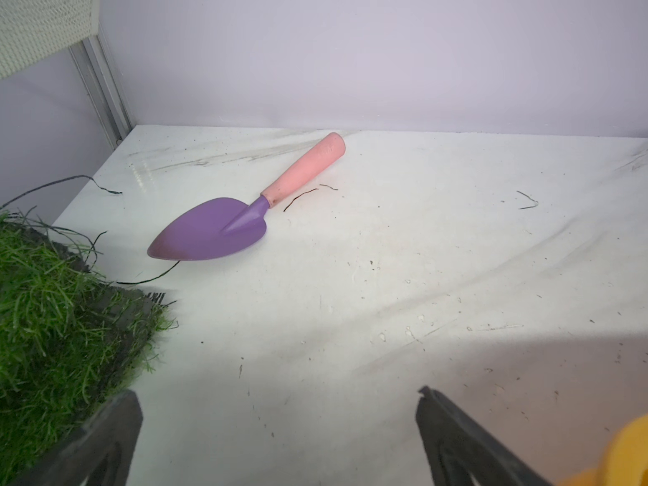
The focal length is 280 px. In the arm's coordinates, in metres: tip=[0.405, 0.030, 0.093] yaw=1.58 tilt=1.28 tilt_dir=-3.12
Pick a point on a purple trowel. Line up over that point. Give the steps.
Purple trowel: at (210, 230)
Spot straight below the gripper: (287, 461)
Offset right in the image: about -0.067 m
Offset up in the image: about 0.155 m
Image right, in the arm's axes = (cos(yaw), sin(yaw)) = (cos(1.58), sin(1.58)) = (-0.009, 1.000)
Image up, in the arm's axes = (-sin(yaw), cos(yaw)) = (-1.000, -0.009)
Move = offset right * image right + offset up * image up = -0.067 * (-0.009, 1.000) + 0.155 * (-1.000, -0.009) = (-0.154, -0.068) m
Goal = tip + move = (0.405, 0.030) + (-0.154, -0.068) = (0.251, -0.038) m
Length of the move = sqrt((-0.154)^2 + (-0.068)^2) = 0.168 m
Lined up already (within 0.02 m)? 0.168 >= 0.02, so no
